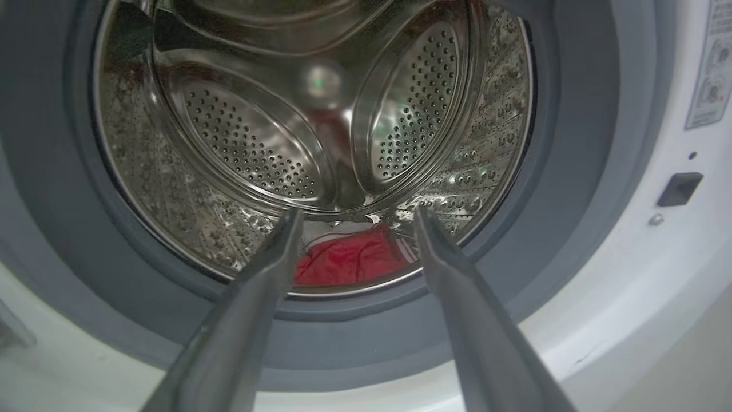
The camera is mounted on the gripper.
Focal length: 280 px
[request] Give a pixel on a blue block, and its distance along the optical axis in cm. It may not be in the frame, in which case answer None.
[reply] None
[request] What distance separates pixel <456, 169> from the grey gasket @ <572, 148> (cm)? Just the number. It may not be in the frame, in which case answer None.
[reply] 33.8
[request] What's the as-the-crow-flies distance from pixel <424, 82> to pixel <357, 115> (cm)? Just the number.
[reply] 13.2
